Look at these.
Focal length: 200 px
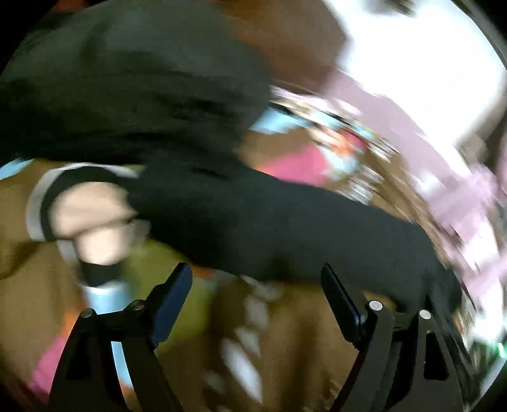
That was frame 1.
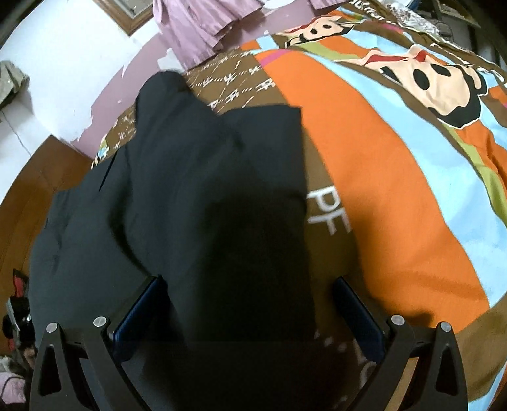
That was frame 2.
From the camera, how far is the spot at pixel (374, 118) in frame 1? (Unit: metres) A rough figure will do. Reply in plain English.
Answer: The spot at pixel (374, 118) in frame 1 lies at roughly 0.90 m from the camera.
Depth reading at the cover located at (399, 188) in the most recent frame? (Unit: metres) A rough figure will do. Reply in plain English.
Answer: From where the picture was taken, the cover located at (399, 188) in the most recent frame is about 0.11 m away.
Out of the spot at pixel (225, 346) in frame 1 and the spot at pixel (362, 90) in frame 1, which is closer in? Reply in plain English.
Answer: Comparing the spot at pixel (225, 346) in frame 1 and the spot at pixel (362, 90) in frame 1, the smaller distance from the camera belongs to the spot at pixel (225, 346) in frame 1.
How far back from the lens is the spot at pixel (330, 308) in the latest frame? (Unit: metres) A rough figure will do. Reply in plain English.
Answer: Seen from the camera, the spot at pixel (330, 308) in the latest frame lies at a depth of 0.10 m.
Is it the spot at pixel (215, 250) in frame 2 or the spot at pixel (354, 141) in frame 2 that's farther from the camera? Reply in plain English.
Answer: Of the spot at pixel (215, 250) in frame 2 and the spot at pixel (354, 141) in frame 2, the camera is farther from the spot at pixel (354, 141) in frame 2.
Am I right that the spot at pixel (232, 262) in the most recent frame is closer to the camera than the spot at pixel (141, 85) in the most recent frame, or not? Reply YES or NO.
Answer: YES
